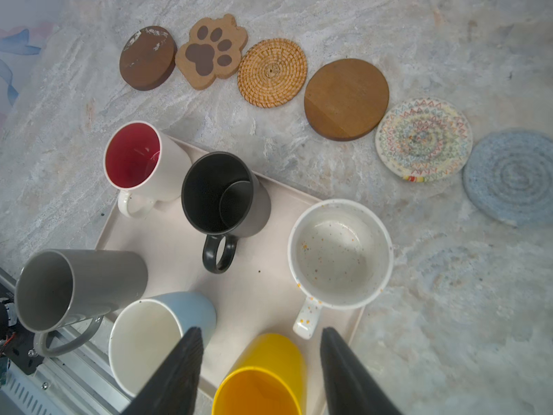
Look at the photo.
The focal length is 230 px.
What's the remaining forward stroke to the black mug at (224, 194)? Reply in plain English. 247 mm along the approach axis.
how far to the blue-grey woven round at (522, 175) from gripper tips in each direction
Reply in plain English. 296 mm to the right, 0 mm up and 183 mm forward to get there.
What left-right shift would put the TCP in line with the tan rattan round at (272, 72)? Reply in plain English. Approximately 22 mm to the right.
sideways move needed to align with the cream woven round at (422, 138)? Reply in plain English. I'd say 205 mm to the right.
